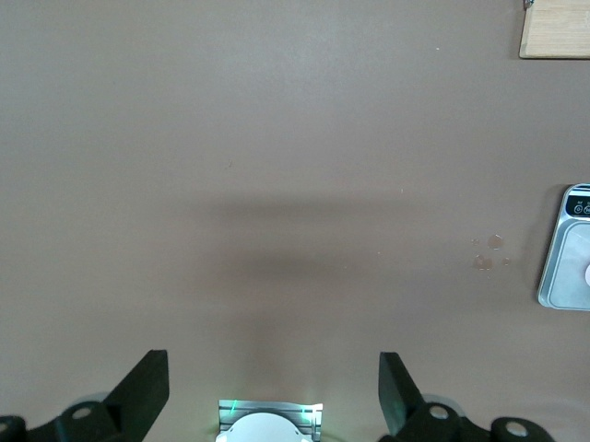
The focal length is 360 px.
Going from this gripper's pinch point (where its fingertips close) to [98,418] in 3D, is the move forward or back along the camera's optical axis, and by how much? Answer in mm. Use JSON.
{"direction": "back", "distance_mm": 63}

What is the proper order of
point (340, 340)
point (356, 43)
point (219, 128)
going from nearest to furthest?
point (356, 43), point (219, 128), point (340, 340)

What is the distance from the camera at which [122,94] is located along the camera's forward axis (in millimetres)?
515

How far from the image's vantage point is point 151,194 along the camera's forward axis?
1.830ft

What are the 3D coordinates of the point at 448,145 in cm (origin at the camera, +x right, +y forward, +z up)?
(22.2, 52.5, 11.7)

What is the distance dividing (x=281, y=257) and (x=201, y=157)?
20.0 centimetres

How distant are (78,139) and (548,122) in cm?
69.4

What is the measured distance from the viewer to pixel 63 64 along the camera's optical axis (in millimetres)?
505

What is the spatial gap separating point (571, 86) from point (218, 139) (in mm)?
507

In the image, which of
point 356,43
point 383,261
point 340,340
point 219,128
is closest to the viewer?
point 356,43

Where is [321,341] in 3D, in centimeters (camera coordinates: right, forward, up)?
(4.1, 62.7, -20.4)

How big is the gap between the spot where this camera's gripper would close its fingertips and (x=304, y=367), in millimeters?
519

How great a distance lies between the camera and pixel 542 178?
535 millimetres

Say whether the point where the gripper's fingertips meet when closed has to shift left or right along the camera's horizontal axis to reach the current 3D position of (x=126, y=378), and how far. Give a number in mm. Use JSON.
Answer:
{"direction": "left", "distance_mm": 50}

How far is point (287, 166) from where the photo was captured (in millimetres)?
540

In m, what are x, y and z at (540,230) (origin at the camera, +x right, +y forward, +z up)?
(0.383, 0.559, -0.009)

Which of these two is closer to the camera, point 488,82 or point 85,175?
point 488,82

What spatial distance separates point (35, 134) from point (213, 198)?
28.2 cm

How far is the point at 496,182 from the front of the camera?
1.770ft

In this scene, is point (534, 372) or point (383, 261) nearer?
point (383, 261)

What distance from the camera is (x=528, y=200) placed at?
0.55 m

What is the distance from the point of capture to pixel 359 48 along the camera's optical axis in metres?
0.49

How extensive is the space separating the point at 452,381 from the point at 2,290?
811 millimetres

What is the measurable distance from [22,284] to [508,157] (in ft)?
2.68

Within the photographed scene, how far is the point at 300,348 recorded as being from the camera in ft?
2.08

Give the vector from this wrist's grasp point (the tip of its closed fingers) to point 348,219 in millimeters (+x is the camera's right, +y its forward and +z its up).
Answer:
(90, 397, 71)

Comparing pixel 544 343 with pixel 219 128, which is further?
pixel 544 343
